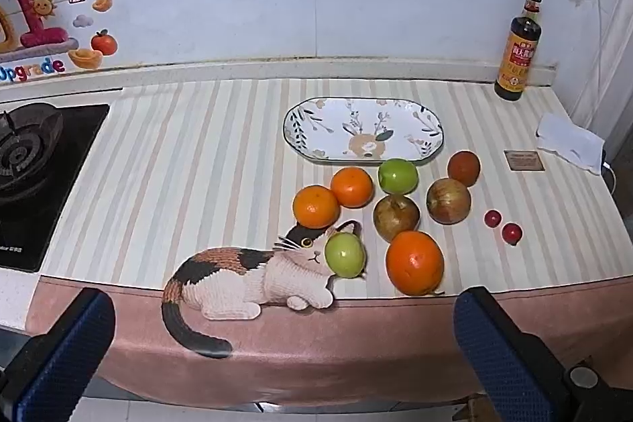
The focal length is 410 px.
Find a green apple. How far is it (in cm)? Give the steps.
Pixel: (345, 253)
Opposite edges: (345, 232), (345, 277)
Size in pixels = 277 − 232 = 45 px
Real size ≈ 5.7 cm
Depth = focal length × real size / size in pixels = 410 × 5.7 / 45 = 51.9 cm
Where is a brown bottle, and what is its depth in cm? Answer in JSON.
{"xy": [524, 35], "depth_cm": 63.0}
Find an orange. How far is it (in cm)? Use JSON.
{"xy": [412, 259], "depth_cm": 46.3}
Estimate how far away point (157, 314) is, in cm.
49.5
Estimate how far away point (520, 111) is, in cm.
71.6
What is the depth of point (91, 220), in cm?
60.1
